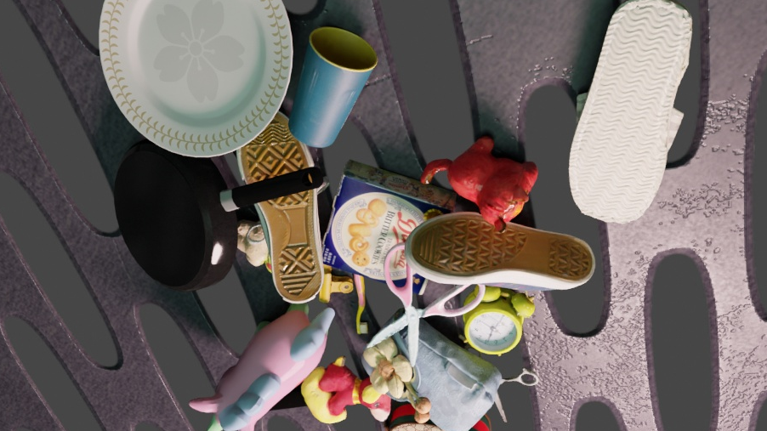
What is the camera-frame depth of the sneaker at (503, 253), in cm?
95.7
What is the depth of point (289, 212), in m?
0.923
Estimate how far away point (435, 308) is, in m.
0.983
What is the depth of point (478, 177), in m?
0.860
